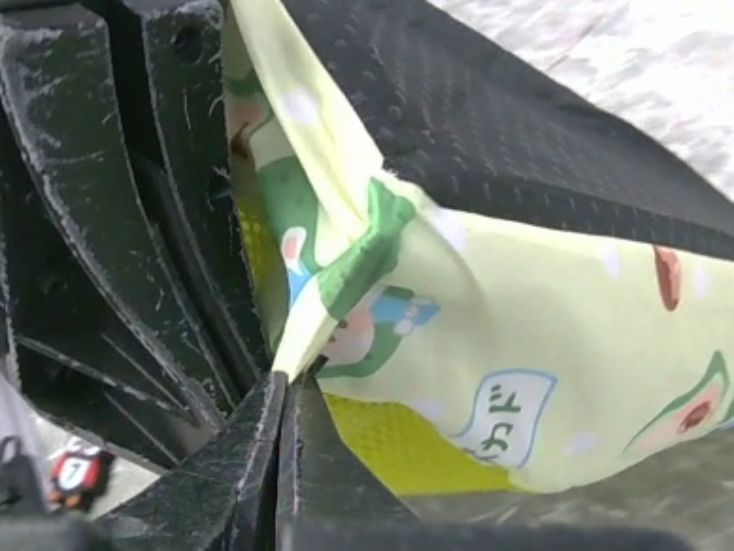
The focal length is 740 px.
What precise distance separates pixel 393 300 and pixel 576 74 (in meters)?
0.461

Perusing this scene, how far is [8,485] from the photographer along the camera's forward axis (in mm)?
616

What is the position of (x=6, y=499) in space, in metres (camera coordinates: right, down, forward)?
(-0.306, 0.190, 0.601)

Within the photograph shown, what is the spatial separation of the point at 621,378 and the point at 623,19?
44.1 centimetres

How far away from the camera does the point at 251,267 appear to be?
17.4cm

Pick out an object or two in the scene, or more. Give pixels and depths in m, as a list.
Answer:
- tent (582,359): 0.196 m

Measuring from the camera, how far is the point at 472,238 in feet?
0.515

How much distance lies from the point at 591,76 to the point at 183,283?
469 mm

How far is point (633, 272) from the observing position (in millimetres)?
193

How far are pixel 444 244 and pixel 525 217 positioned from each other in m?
0.029

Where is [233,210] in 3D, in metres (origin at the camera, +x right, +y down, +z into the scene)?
(-0.031, -0.015, 0.169)

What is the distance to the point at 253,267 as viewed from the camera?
17.5 centimetres

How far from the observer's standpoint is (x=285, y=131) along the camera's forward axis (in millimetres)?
163

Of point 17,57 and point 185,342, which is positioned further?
point 185,342

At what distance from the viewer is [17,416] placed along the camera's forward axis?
2.252ft

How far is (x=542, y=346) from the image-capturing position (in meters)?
0.186

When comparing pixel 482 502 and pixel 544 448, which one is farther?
pixel 482 502

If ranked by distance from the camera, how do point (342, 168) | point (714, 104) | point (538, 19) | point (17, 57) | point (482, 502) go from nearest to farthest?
point (17, 57) → point (342, 168) → point (482, 502) → point (714, 104) → point (538, 19)
